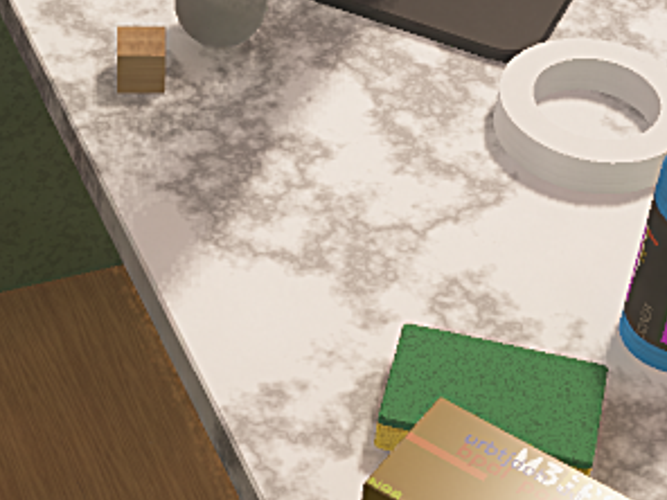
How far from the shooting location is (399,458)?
874mm

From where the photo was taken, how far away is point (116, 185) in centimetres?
110.5

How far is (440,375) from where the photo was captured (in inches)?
38.81

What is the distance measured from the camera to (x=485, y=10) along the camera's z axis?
1.239 meters

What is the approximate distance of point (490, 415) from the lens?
3.178 feet

